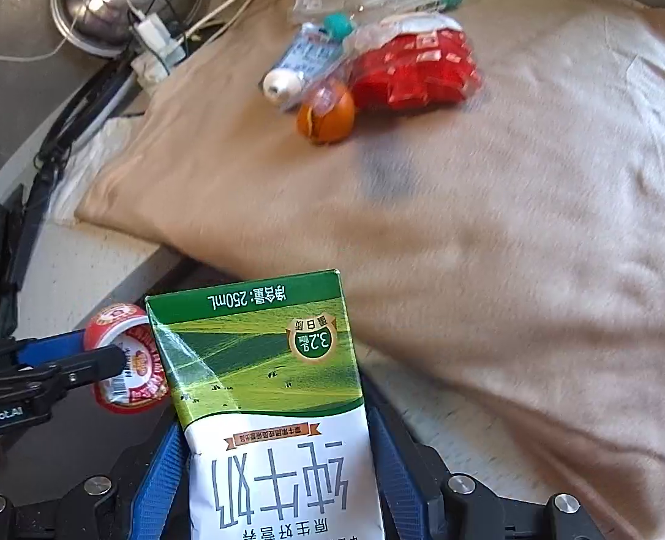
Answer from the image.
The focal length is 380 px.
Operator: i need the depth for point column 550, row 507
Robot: 6.5 centimeters.
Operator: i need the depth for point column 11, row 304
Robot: 32.7 centimeters.
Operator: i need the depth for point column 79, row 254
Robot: 33.1 centimeters.
